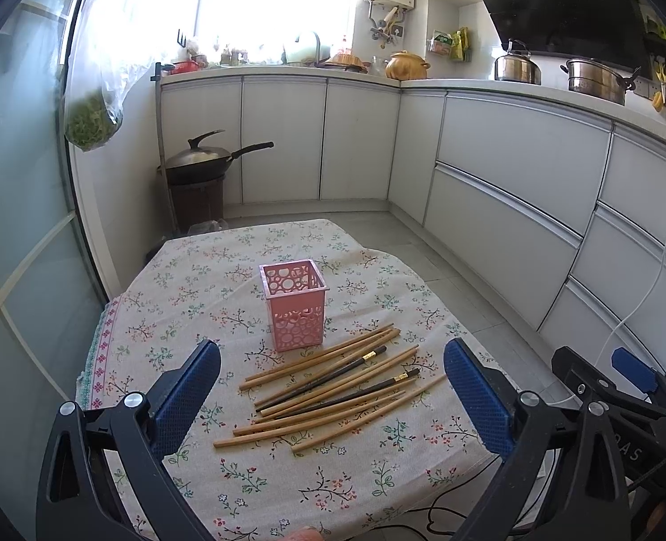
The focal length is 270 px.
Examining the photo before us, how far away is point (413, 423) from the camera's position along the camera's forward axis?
0.281 metres

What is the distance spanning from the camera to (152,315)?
0.390 metres

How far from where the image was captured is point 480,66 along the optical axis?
1.158 m

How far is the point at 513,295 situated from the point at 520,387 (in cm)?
30.3

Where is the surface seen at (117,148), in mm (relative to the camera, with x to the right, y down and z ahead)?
(-680, -382, 601)

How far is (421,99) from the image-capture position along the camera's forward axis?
1055 millimetres

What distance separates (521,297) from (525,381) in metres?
0.266

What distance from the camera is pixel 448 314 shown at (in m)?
0.455

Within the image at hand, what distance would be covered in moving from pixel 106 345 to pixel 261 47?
1.873 metres

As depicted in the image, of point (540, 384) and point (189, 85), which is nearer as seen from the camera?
point (540, 384)

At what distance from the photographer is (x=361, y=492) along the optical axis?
0.208 m

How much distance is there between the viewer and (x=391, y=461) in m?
0.240

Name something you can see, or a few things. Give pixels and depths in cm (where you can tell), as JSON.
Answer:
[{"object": "dark stool", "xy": [199, 206], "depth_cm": 99.9}, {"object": "floral tablecloth", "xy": [192, 287], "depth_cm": 46.4}, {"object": "glass door", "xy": [18, 242]}, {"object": "pink perforated square holder", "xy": [295, 305], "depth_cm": 33.0}]

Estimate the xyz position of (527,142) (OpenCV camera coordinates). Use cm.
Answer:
(58.0, -38.1, 60.2)

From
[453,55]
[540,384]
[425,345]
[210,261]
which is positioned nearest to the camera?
[425,345]

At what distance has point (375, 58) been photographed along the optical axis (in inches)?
55.14

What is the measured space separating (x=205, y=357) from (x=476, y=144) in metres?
1.033

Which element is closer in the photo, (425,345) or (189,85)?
(425,345)
